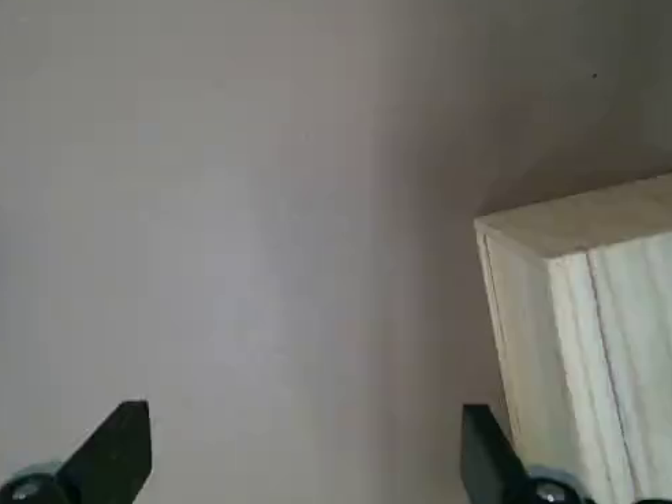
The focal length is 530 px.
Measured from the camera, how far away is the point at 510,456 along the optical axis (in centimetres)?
11.1

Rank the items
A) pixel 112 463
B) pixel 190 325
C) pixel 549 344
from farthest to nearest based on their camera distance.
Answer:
pixel 190 325 → pixel 549 344 → pixel 112 463

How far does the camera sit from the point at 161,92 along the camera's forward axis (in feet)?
1.776

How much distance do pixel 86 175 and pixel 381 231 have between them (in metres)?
0.319

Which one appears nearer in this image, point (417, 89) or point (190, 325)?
point (417, 89)

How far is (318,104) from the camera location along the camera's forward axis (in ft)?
1.776

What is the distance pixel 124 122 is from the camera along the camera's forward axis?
1.797 ft

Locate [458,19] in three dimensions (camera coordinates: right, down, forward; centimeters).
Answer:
(12.2, -23.3, 52.3)

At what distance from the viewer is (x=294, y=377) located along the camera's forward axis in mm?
597

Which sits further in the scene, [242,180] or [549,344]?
[242,180]

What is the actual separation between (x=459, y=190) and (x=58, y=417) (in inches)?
20.50

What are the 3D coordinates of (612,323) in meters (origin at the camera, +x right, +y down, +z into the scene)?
(0.190, 0.049, 0.363)

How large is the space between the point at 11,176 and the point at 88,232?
99 millimetres

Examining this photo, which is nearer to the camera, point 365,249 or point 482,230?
point 482,230

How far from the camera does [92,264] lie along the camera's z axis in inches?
22.71

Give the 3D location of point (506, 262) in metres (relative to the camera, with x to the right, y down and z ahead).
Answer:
(0.151, 0.009, 0.470)

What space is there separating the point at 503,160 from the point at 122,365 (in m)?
0.473

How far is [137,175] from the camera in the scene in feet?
1.831

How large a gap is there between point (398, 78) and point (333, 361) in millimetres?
310

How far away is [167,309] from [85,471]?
487mm

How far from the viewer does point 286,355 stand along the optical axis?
0.592m

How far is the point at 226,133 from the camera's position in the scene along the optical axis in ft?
1.798

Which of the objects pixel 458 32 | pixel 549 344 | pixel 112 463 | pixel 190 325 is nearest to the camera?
pixel 112 463
